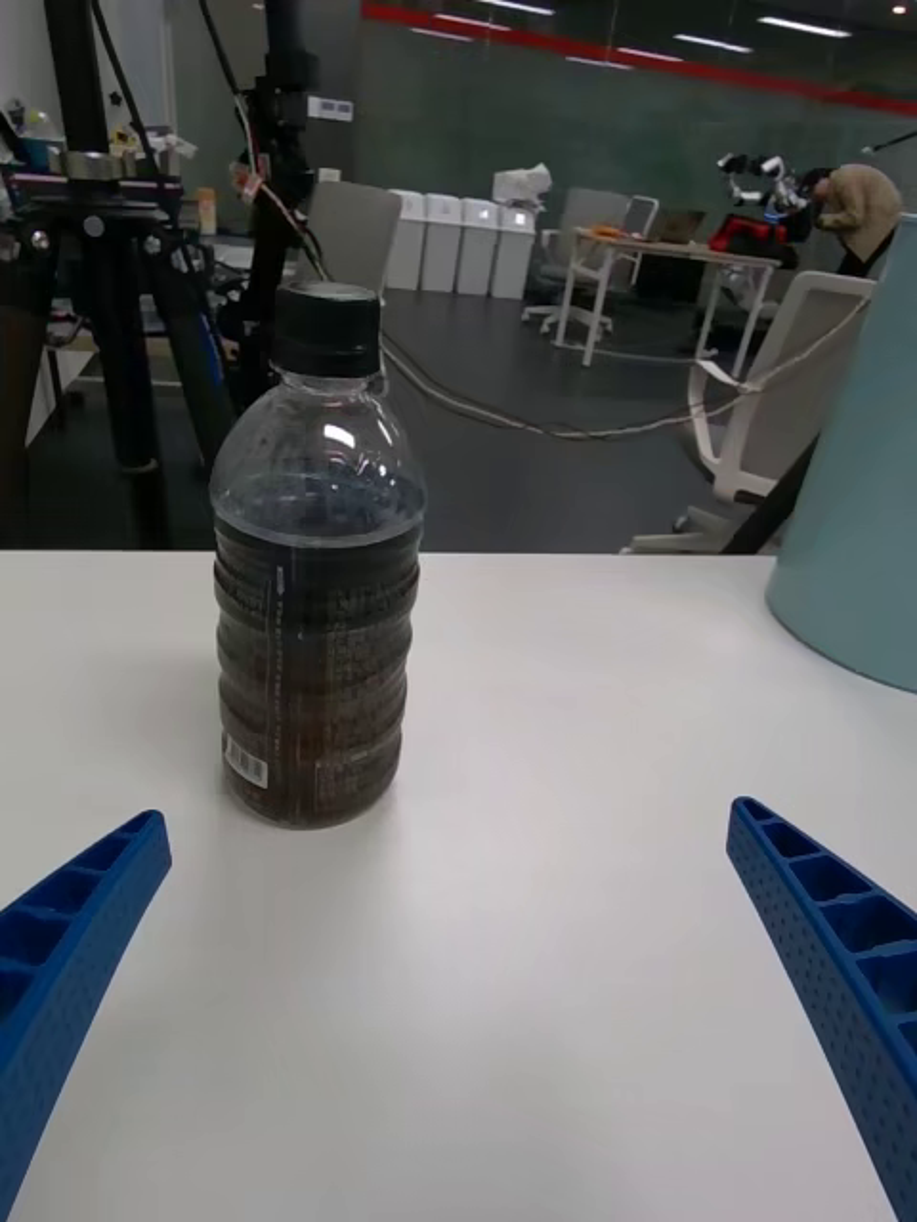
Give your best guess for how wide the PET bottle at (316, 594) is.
64 millimetres

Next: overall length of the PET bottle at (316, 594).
185 millimetres

